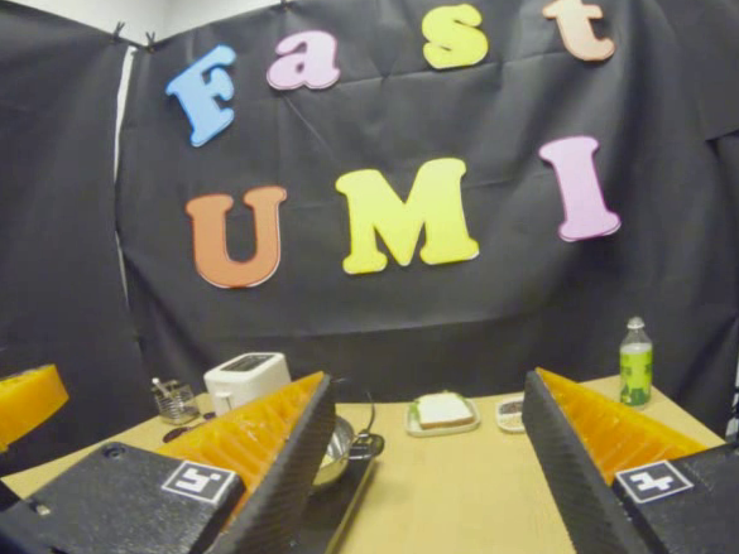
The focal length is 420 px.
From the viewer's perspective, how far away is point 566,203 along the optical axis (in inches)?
37.49

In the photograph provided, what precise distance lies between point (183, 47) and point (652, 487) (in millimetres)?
1558

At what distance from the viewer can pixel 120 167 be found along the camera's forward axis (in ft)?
3.54

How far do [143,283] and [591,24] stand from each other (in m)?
1.67

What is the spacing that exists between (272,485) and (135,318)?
1240mm

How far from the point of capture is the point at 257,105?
1132mm

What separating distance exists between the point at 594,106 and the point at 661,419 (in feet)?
3.04

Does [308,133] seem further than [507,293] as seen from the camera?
Yes

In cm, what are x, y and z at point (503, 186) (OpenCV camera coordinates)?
(35.3, -26.9, 101.2)

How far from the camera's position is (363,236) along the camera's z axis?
1111 millimetres

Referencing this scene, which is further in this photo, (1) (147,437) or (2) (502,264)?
(2) (502,264)

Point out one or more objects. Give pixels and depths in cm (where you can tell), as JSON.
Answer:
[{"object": "cooktop", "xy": [329, 515], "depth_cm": 45.9}, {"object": "plate", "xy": [441, 430], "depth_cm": 75.4}, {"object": "pot", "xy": [337, 453]}]

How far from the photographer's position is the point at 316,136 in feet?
3.74

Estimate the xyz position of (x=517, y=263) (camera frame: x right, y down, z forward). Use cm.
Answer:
(37.8, -3.4, 100.2)

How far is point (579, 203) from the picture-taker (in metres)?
0.94

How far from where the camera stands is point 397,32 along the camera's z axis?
1081 mm

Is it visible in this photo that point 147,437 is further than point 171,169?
No

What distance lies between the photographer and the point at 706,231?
809 millimetres
